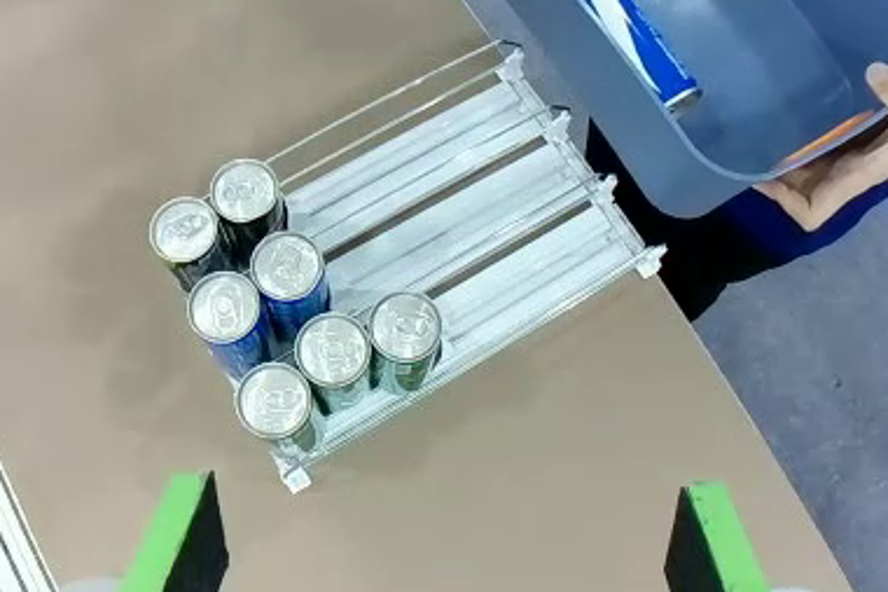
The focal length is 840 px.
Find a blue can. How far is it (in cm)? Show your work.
Location: (225, 307)
Opposite edges: (204, 340), (259, 302)
Apparent size = √((259 - 204)² + (340 - 302)²) = 67 px
Physical size ≈ 4.7 cm
Depth = focal length · physical size / apparent size = 840 · 4.7 / 67 = 58.9 cm
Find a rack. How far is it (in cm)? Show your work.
Location: (452, 190)
Opposite edges: (327, 126), (474, 366)
Apparent size = √((474 - 327)² + (366 - 126)²) = 281 px
Physical size ≈ 26.0 cm
Depth = focal length · physical size / apparent size = 840 · 26.0 / 281 = 77.7 cm
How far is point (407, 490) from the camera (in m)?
0.68
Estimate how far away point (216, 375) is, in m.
0.70
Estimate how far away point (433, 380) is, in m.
0.70
